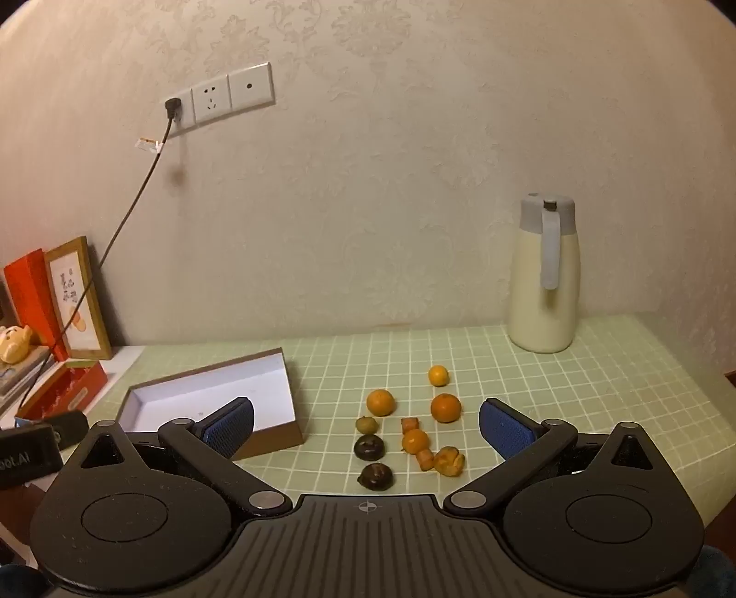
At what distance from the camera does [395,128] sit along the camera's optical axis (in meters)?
0.545

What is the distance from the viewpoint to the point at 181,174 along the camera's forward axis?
1.993 ft

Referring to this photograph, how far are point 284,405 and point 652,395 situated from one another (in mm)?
608

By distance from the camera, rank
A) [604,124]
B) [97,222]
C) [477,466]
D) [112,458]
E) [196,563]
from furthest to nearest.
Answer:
[97,222]
[604,124]
[477,466]
[112,458]
[196,563]

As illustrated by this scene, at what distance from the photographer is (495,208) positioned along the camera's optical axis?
59.0cm

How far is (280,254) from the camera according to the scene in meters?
0.673

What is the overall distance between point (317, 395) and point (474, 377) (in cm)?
25.9

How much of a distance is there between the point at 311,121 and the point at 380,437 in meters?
0.545

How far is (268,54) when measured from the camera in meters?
0.489

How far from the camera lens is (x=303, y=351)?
0.683 metres

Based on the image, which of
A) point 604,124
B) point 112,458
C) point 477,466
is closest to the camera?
point 112,458

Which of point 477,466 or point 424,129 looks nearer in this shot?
point 477,466

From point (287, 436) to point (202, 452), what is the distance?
39.9cm

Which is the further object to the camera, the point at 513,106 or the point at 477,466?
the point at 513,106

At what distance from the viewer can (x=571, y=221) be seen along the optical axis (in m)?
0.466

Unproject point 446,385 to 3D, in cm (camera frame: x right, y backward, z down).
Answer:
(12.6, -52.9, 10.9)

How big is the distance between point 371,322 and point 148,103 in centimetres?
71.1

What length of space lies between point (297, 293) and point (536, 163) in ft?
1.789

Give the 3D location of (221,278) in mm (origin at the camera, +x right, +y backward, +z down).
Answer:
(-322, -710, -84)

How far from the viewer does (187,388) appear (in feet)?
1.915

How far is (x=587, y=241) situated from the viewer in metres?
0.589

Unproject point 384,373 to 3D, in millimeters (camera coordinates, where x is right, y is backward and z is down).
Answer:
(30, -584, 97)

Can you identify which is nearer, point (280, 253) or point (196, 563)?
point (196, 563)
